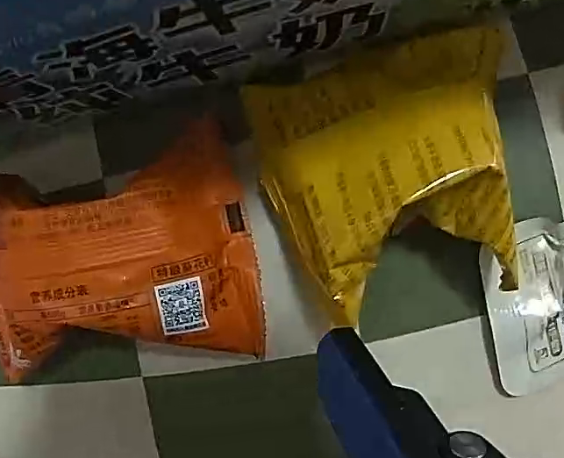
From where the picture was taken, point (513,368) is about 8 inches away.
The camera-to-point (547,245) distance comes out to 7 inches.
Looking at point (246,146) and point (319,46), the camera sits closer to point (319,46).
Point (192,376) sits 8 inches from the camera.
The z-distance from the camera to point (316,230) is 7 inches.
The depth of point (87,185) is 8 inches.
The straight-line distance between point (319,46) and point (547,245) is 4 inches.
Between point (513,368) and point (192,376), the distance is 5 inches.
